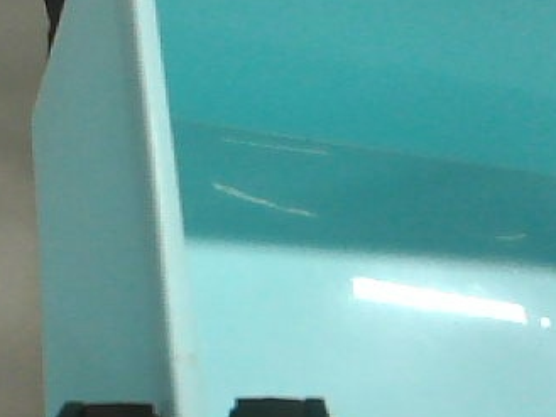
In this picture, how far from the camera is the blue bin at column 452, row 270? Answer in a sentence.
That's 0.281 m.
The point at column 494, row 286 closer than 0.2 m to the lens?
No.
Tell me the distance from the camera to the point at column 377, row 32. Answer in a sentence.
The camera is 0.238 m from the point at column 377, row 32.
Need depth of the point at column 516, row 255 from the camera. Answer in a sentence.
I'd estimate 0.300 m.
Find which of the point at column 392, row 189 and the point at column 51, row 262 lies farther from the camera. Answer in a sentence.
The point at column 392, row 189, it's more distant.
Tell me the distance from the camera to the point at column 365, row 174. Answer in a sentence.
The depth is 0.288 m.
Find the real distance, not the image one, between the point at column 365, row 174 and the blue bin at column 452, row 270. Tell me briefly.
Roughly 0.042 m in a straight line.
